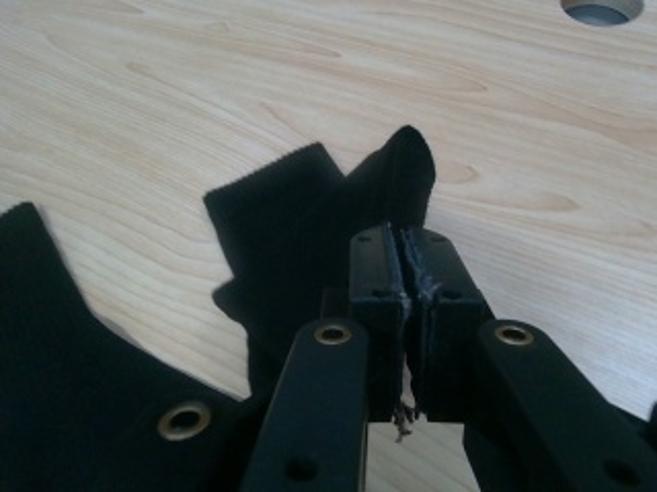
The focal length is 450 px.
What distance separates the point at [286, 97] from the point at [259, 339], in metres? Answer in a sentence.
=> Measured in 3D, the distance from the point at [286, 97] to the point at [259, 339] is 0.158 metres.
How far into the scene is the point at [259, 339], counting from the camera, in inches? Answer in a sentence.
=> The distance from the camera to the point at [259, 339] is 7.9 inches.
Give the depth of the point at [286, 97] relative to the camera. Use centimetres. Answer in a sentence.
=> Relative to the camera, the point at [286, 97] sits at a depth of 28.2 centimetres.
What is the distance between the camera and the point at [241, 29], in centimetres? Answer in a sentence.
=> The z-distance from the camera to the point at [241, 29] is 32.6 centimetres.
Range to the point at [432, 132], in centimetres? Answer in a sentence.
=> The camera sees the point at [432, 132] at a depth of 24.8 centimetres.
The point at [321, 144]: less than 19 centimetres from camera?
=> Nope.
